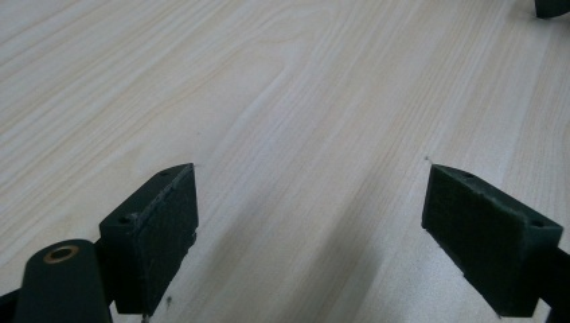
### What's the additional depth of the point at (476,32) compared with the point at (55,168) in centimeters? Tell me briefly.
About 5.1 cm.

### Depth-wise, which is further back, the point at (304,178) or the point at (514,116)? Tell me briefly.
Looks like the point at (514,116).

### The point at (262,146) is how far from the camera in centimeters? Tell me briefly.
About 14.2 cm.

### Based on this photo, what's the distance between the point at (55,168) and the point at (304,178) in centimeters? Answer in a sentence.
That's roughly 11.4 cm.

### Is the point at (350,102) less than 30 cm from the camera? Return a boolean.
true

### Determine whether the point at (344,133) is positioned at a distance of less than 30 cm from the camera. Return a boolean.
true

